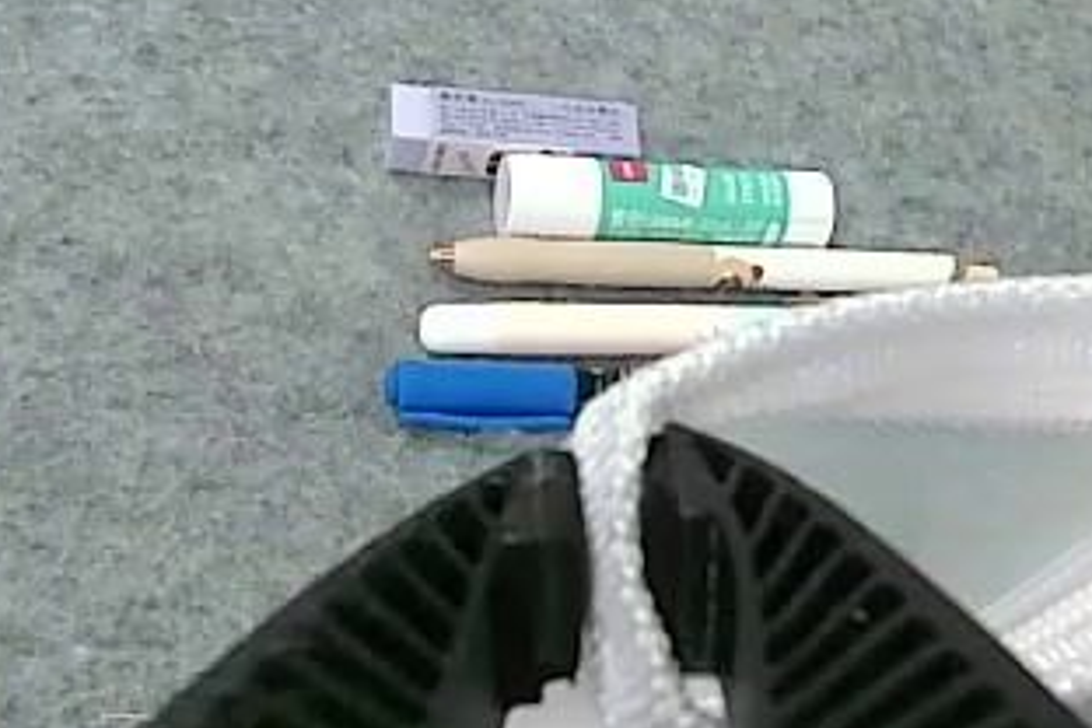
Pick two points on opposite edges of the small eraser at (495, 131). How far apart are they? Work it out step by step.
Physical size ≈ 5.5 cm
Opposite edges: (390, 131), (638, 131)
Size in the image = 638 − 390 = 248 px
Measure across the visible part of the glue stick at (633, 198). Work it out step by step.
Physical size ≈ 7.8 cm
Opposite edges: (490, 193), (833, 206)
Size in the image = √((833 − 490)² + (206 − 193)²) = 343 px
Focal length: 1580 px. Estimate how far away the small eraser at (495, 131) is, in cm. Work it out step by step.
Depth = focal length × physical size ÷ size in the image = 1580 × 5.5 ÷ 248 = 35.0 cm
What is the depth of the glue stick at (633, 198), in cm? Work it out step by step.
Depth = focal length × physical size ÷ size in the image = 1580 × 7.8 ÷ 343 = 35.9 cm
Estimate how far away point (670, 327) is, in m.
0.332
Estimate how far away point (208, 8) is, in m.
0.341
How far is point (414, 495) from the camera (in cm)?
30.9
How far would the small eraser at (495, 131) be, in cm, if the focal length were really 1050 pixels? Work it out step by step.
Depth = focal length × physical size ÷ size in the image = 1050 × 5.5 ÷ 248 = 23.3 cm
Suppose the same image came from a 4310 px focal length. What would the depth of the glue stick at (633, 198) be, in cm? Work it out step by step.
Depth = focal length × physical size ÷ size in the image = 4310 × 7.8 ÷ 343 = 98.0 cm
